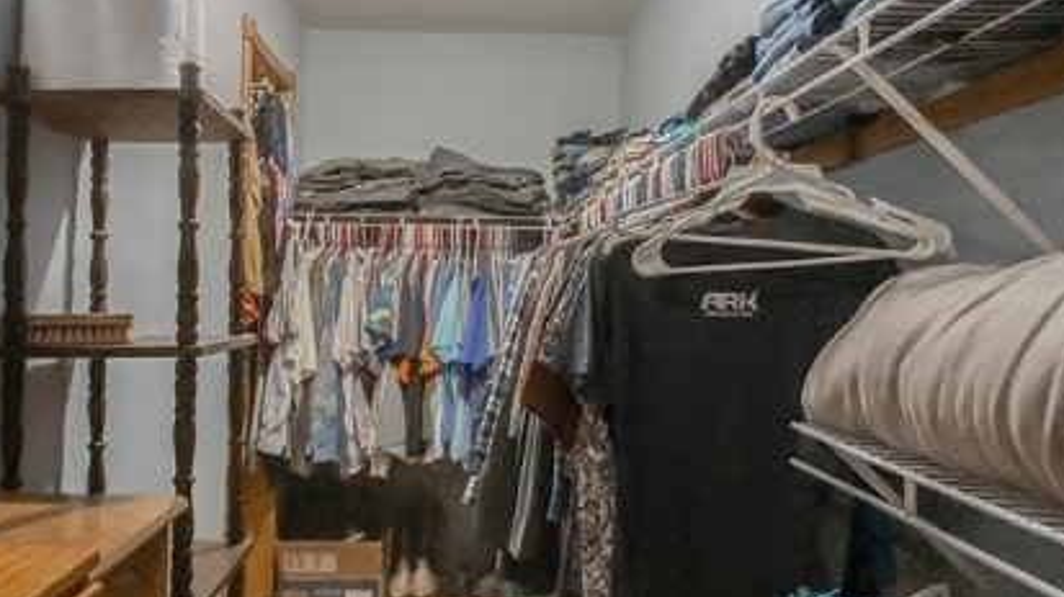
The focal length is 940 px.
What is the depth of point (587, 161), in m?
3.75
